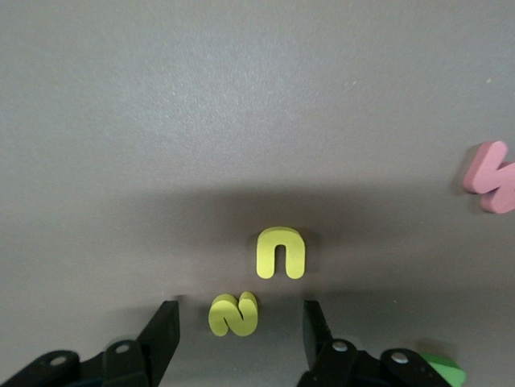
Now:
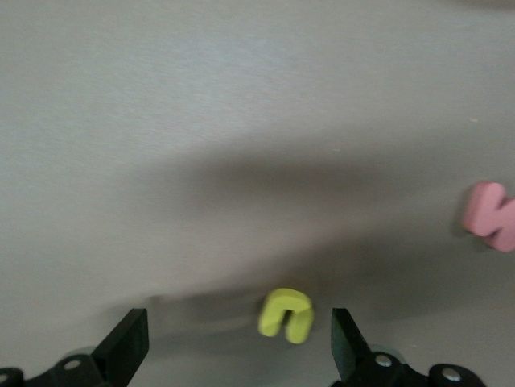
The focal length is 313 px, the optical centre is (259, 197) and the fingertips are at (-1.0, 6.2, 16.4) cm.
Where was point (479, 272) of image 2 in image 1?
[472, 235]
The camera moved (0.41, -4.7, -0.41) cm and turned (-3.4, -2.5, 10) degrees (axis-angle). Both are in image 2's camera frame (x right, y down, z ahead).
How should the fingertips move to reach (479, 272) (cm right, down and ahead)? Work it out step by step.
Same point in image 1: (472, 235)
Lens distortion: small
Without the rotation = (472, 235) rotated by (3.4, 2.5, -10) degrees = (494, 177)
Disparity in y = 177 - 272 = -95 px
Pixels from centre = 177 - 197 = -20 px
Depth = (focal length * move down - pixels from centre * move ahead) / disparity = (313 * (-4.7) - (-20) * (-0.41)) / (-95) = (-1471.1 - 8.2) / (-95) = -1479.3 / (-95) = 15.6 cm
Right of the camera = (x - centre x) * depth / focal length = (479 - 259) * 15.6 / 313 = 11.0 cm
Down from the camera = (y - centre y) * depth / focal length = (272 - 197) * 15.6 / 313 = 3.7 cm
Offset = (right, down, depth) - fingertips = (11.0, 3.7, 15.6) - (-1.0, 6.2, 16.4) = (12.0, -2.5, -0.8) cm
If I closed now, would that point be between the fingertips? no
